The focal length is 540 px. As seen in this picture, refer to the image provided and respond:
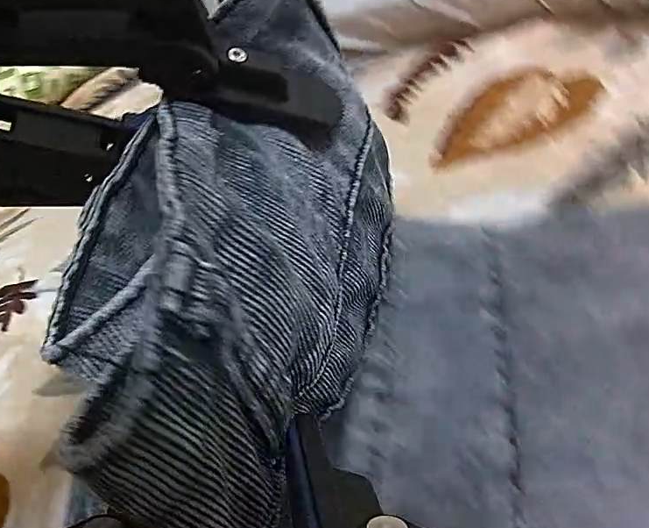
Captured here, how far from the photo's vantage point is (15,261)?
467 millimetres

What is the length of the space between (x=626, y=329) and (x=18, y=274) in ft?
1.57

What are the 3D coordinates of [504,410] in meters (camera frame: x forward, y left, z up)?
(0.190, -0.069, -0.053)

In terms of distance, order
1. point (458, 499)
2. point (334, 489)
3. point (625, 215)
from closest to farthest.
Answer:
point (334, 489) < point (458, 499) < point (625, 215)

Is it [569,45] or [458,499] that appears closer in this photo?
[458,499]

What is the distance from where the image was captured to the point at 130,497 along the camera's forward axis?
0.08 m

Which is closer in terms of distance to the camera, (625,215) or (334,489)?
(334,489)

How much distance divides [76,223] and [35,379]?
209 millimetres

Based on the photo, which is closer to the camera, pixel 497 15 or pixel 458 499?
pixel 458 499

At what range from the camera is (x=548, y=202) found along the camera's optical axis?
30.7 centimetres

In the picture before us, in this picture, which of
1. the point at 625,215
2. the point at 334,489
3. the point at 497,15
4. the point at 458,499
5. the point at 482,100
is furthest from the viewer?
the point at 497,15

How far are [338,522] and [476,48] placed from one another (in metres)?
0.50

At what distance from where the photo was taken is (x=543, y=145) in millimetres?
351

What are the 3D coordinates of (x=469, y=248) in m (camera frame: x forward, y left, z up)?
(0.238, -0.066, 0.007)

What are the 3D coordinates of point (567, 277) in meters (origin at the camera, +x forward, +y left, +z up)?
(0.216, -0.105, -0.005)

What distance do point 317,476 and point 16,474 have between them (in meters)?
0.25

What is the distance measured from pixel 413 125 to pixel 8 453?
38.0 cm

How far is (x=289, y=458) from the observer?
0.10m

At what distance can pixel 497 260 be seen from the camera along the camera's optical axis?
0.23 m

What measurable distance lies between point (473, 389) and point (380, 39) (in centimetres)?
42.6

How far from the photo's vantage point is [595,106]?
36.4cm

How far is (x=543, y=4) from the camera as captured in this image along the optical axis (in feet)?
1.50

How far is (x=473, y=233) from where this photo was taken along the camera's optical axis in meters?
0.25
